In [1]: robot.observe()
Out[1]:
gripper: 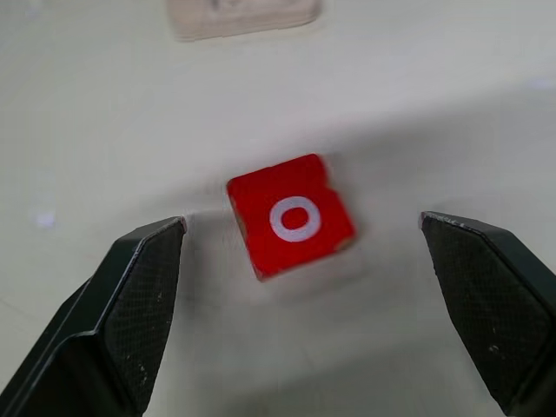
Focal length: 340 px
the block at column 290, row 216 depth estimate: 10.2 cm
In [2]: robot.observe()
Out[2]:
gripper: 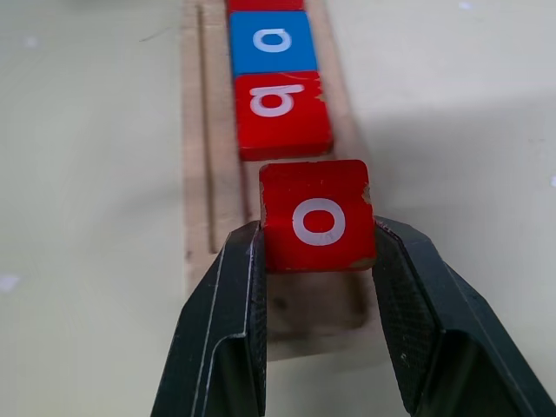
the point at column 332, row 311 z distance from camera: 9.9 cm
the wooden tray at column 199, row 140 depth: 11.3 cm
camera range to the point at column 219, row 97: 12.3 cm
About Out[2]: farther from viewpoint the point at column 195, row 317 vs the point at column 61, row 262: The point at column 61, row 262
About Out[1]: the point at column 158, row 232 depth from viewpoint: 8.2 cm
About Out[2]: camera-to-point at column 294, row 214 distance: 9.2 cm
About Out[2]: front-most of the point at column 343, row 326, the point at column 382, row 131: The point at column 343, row 326
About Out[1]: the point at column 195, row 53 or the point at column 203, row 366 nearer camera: The point at column 203, row 366
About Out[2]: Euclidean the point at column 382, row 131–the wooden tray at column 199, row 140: 6.4 cm
